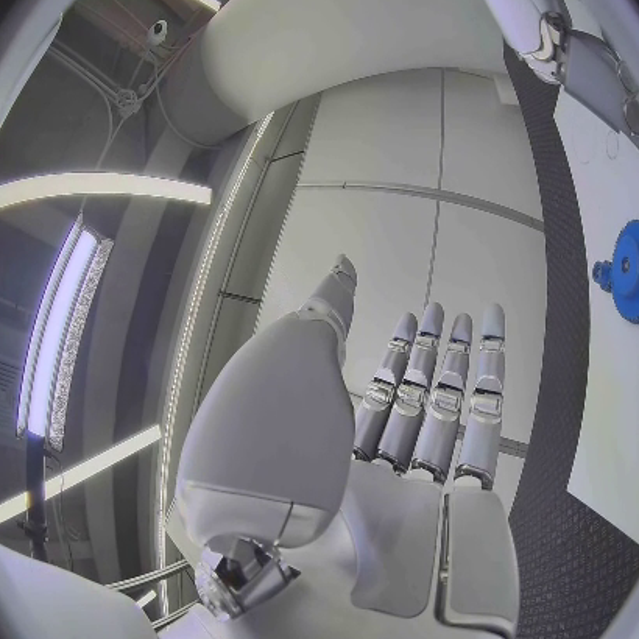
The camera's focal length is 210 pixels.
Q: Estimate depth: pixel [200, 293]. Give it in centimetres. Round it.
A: around 145 centimetres
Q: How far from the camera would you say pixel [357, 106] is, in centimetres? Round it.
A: around 111 centimetres
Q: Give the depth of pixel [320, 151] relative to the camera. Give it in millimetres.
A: around 1176 millimetres
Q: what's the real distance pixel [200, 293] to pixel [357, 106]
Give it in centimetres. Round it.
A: around 150 centimetres
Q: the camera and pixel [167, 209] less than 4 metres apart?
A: yes
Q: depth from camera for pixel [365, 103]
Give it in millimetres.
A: around 1085 millimetres
